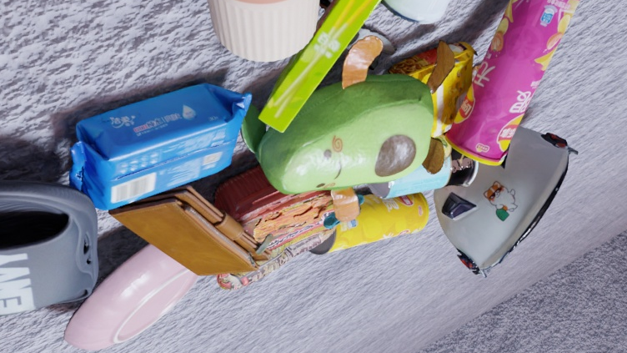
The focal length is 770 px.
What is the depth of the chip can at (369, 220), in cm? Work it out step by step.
Edge pixels: (309, 251), (427, 222)
Actual size parallel to the image plane ≈ 17.3 cm
Size in the image = √((427 − 309)² + (251 − 222)²) = 122 px
Depth = focal length × actual size ÷ size in the image = 770 × 17.3 ÷ 122 = 109.2 cm
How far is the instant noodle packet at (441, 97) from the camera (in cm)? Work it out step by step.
Edge pixels: (396, 62), (445, 132)
Actual size parallel to the image plane ≈ 9.8 cm
Size in the image = √((445 − 396)² + (132 − 62)²) = 85 px
Depth = focal length × actual size ÷ size in the image = 770 × 9.8 ÷ 85 = 88.8 cm
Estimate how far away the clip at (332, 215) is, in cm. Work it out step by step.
Edge pixels: (323, 224), (364, 199)
Actual size parallel to the image plane ≈ 5.5 cm
Size in the image = √((364 − 323)² + (224 − 199)²) = 48 px
Depth = focal length × actual size ÷ size in the image = 770 × 5.5 ÷ 48 = 88.2 cm
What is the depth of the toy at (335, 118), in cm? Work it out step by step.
Edge pixels: (266, 180), (455, 56)
Actual size parallel to the image plane ≈ 22.5 cm
Size in the image = √((455 − 266)² + (180 − 56)²) = 226 px
Depth = focal length × actual size ÷ size in the image = 770 × 22.5 ÷ 226 = 76.7 cm
